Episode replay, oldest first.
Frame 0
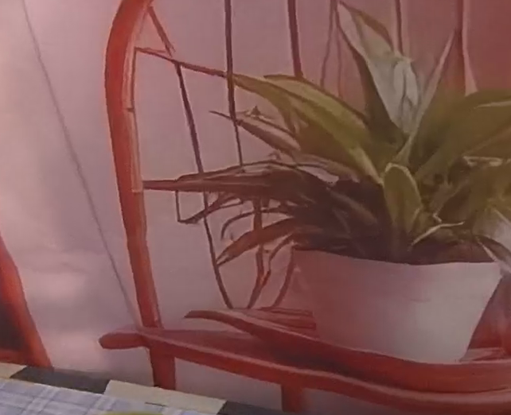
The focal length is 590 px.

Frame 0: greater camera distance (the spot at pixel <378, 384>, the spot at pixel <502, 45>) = The spot at pixel <378, 384>.
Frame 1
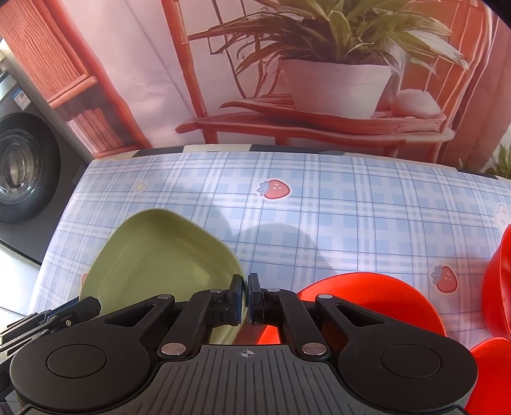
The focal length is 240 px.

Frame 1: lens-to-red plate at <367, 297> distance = 4.9 in.
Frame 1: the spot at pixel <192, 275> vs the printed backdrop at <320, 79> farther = The printed backdrop at <320, 79>.
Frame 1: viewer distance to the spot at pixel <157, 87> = 11.7 in.
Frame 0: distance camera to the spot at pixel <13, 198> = 17.9 in.
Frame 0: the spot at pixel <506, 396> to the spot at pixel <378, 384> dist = 4.0 in.
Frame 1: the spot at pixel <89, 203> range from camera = 11.2 in.
